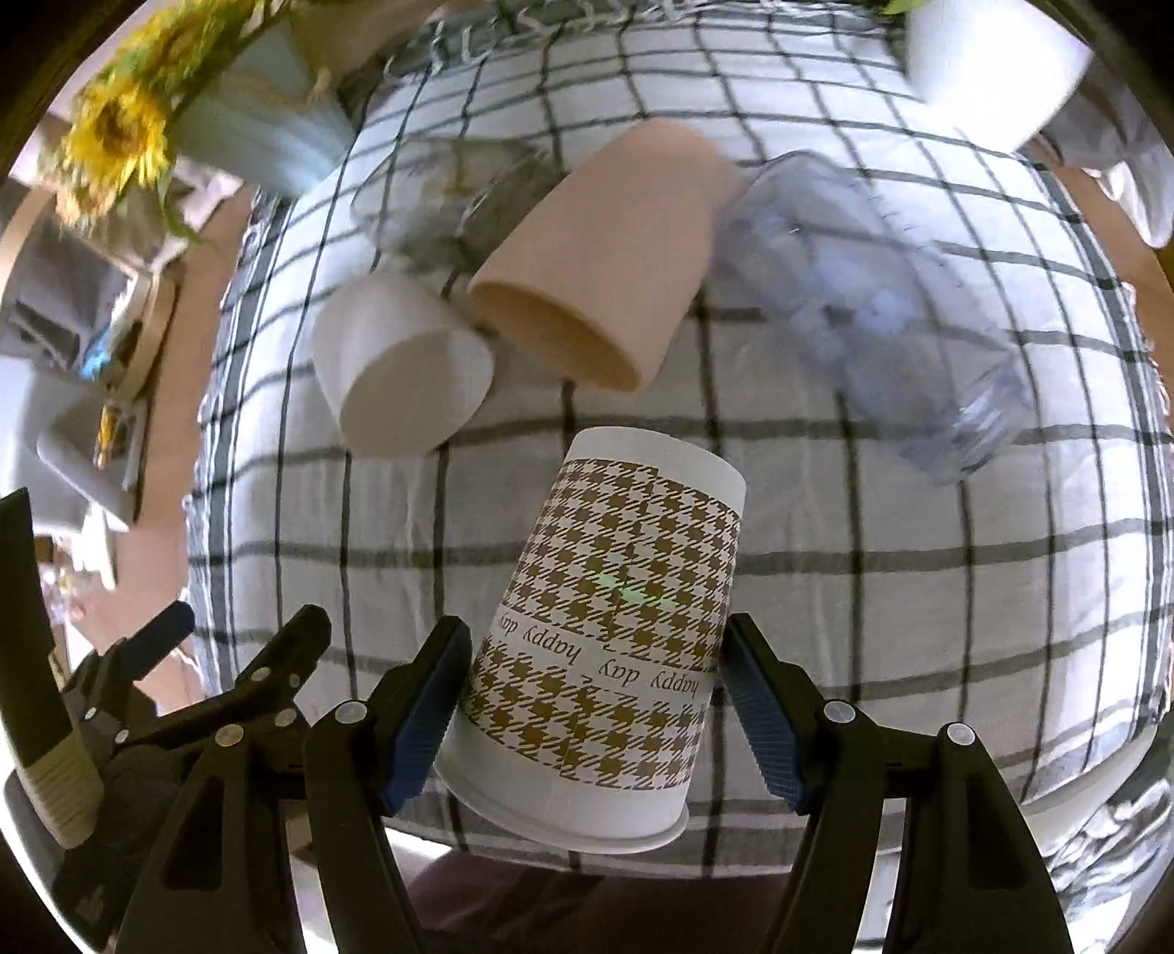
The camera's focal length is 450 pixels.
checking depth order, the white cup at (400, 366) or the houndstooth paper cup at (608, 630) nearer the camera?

the houndstooth paper cup

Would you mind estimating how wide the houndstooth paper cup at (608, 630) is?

roughly 5.2 centimeters

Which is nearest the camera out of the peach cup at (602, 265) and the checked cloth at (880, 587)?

the peach cup

